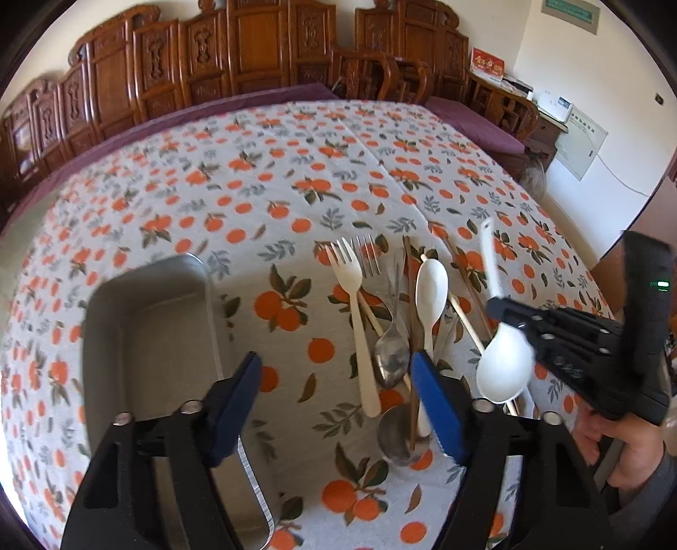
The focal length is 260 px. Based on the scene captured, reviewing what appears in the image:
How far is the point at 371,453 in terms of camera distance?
6.27 inches

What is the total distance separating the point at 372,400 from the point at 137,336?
21.2cm

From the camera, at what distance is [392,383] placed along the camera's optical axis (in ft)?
0.621

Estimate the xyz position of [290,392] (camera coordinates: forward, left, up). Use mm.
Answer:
(180, 36, -77)

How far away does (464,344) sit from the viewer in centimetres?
21.2

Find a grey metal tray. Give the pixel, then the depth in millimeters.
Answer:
(148, 347), 180 millimeters

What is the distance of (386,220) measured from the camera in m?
0.288

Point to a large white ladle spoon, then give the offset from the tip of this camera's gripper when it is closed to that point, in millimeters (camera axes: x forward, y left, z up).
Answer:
(504, 368), offset (40, -133, -30)

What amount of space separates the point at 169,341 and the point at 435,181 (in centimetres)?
39.0

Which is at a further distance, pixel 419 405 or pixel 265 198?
pixel 265 198

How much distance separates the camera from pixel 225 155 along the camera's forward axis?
346 millimetres

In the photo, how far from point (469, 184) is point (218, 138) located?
446 mm

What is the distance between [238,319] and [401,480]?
0.184 m

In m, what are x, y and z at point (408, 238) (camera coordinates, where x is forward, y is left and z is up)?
(0.271, -0.076, 0.054)

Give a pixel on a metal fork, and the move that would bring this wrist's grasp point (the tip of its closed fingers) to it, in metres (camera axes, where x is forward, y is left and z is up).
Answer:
(368,258), offset (0.122, -0.030, 0.063)

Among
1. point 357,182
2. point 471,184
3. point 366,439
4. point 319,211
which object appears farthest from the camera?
point 471,184

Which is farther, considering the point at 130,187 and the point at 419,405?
the point at 130,187

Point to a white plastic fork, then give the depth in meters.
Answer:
(353,305), 0.220 meters

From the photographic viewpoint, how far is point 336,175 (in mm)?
328

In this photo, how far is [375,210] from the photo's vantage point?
29.4 centimetres

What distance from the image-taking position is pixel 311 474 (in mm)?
148
